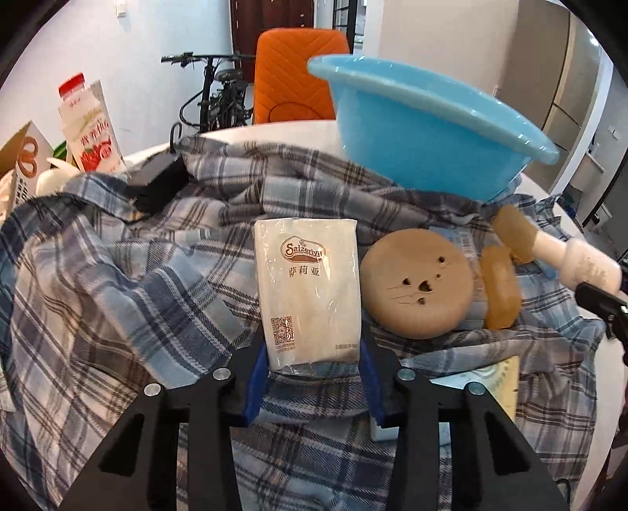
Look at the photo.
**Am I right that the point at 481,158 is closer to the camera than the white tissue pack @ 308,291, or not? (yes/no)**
No

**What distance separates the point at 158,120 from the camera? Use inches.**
Along the camera's viewing axis, the point at 158,120 is 37.6 in out.

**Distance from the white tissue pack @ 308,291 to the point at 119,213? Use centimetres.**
The distance from the point at 119,213 to the white tissue pack @ 308,291 is 22.2 cm.

